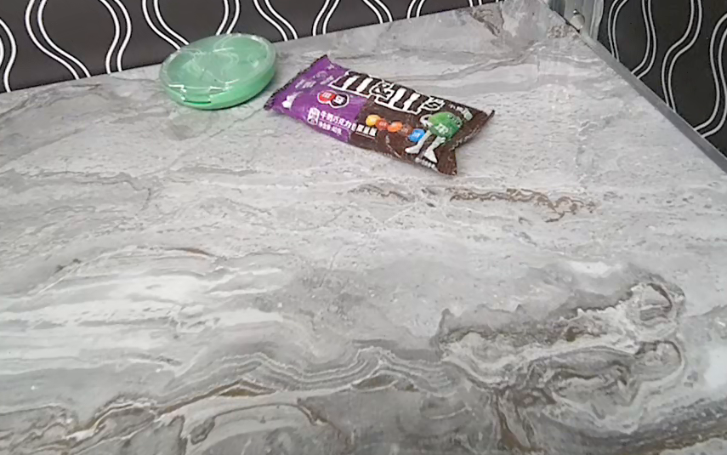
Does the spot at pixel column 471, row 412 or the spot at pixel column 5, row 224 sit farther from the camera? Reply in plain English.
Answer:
The spot at pixel column 5, row 224, by depth.
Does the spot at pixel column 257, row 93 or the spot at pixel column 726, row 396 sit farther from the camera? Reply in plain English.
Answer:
The spot at pixel column 257, row 93, by depth.
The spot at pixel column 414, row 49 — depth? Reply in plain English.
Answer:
The depth is 402 mm.
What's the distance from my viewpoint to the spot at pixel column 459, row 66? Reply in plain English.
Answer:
Maybe 381 mm.
